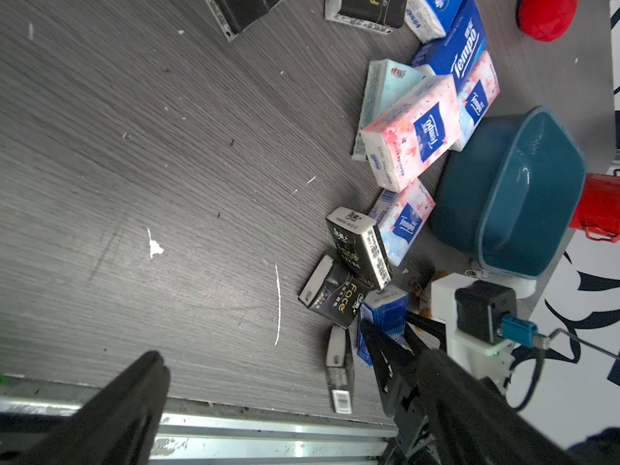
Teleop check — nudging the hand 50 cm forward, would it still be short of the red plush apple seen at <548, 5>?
no

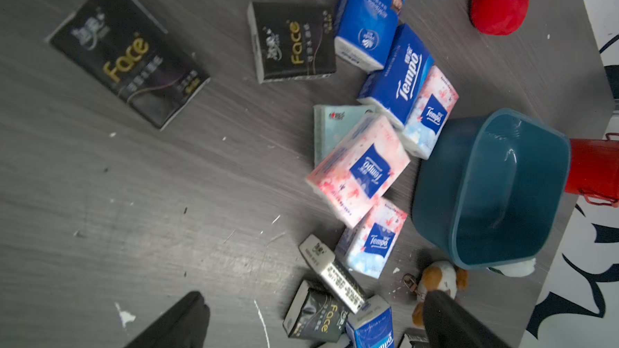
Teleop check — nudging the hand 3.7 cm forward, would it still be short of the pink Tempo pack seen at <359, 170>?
yes

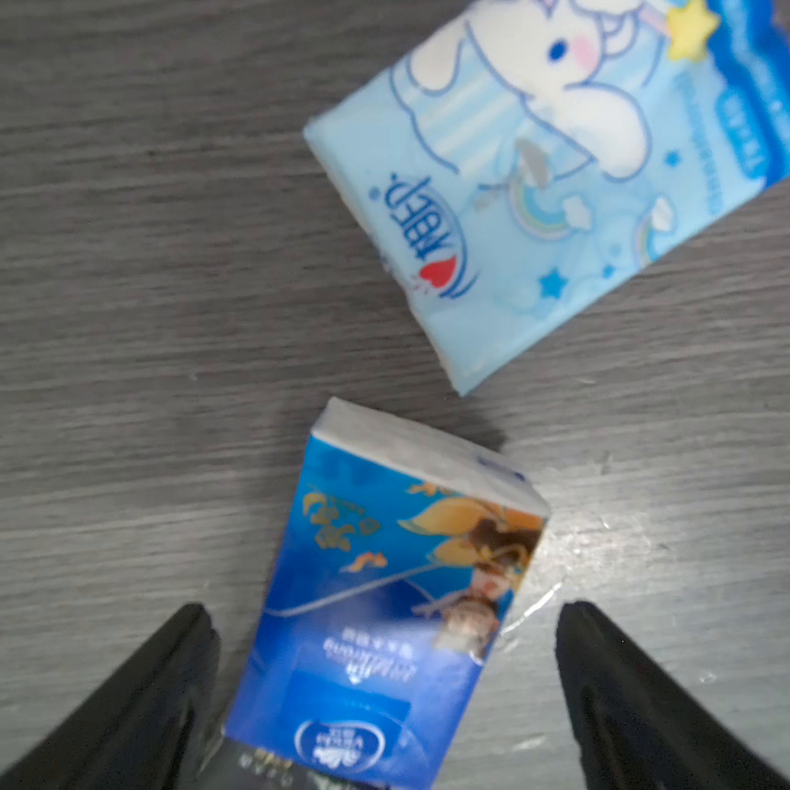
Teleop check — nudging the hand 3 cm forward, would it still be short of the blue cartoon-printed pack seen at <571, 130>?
no

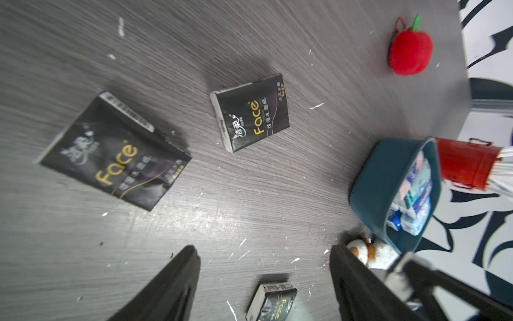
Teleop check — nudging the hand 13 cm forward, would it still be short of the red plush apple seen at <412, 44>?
yes

